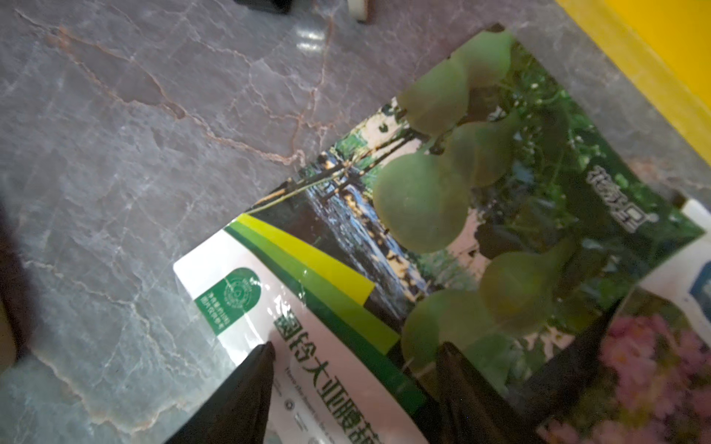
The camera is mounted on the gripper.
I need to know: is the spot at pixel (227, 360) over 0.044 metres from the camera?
yes
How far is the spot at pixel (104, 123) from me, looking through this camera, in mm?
112 millimetres
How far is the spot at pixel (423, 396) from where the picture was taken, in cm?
9.5 centimetres
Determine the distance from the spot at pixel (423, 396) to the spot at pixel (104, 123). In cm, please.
17.4 centimetres
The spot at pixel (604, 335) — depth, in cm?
9.7 centimetres
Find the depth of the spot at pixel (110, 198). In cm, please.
10.8 centimetres
